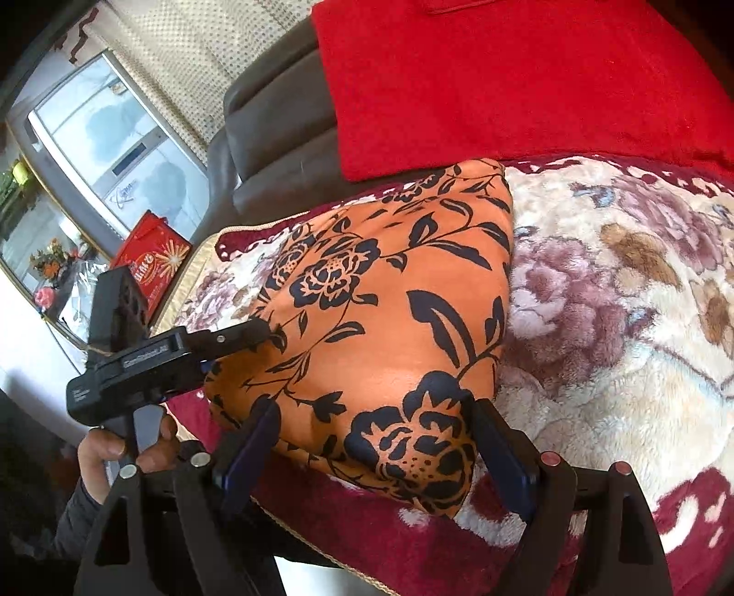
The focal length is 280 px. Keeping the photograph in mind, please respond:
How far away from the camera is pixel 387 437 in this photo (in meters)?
0.114

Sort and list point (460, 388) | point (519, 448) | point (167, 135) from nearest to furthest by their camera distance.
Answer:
point (519, 448) < point (460, 388) < point (167, 135)

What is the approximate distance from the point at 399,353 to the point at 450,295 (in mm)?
40

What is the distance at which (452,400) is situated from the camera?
0.375 feet

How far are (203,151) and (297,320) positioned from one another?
1.201 m

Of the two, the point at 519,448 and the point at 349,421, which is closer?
the point at 519,448

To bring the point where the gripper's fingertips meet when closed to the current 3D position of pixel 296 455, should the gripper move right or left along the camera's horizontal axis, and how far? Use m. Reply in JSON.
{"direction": "left", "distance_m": 0.039}

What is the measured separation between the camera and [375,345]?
13.8 centimetres

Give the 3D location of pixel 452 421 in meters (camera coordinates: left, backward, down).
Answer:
(-0.036, -0.110, 0.042)

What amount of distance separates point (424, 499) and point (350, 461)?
39 millimetres

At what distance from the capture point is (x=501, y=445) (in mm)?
78

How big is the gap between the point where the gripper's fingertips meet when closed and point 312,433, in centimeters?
3.4

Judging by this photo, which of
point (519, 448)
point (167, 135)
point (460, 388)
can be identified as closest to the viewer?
point (519, 448)

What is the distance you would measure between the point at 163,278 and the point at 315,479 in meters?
0.784

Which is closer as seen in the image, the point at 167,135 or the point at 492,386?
the point at 492,386

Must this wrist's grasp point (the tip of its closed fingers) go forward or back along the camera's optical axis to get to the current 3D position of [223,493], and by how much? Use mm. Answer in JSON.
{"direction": "back", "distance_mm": 70}

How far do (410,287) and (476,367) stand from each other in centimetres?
5.4

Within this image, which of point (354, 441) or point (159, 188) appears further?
point (159, 188)

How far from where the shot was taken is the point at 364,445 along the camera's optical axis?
117 mm

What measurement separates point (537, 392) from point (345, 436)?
11.2 centimetres

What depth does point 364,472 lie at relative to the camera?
11.9 centimetres

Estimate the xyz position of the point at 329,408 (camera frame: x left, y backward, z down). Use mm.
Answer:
(18, -132, 42)

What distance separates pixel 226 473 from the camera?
0.208 ft

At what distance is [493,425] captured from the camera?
0.088 metres

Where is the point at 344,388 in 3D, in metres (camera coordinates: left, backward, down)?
(0.011, -0.133, 0.032)

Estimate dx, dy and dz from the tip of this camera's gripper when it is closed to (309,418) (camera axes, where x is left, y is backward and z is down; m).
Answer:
(0.030, -0.005, 0.012)

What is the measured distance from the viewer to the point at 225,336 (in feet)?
0.523
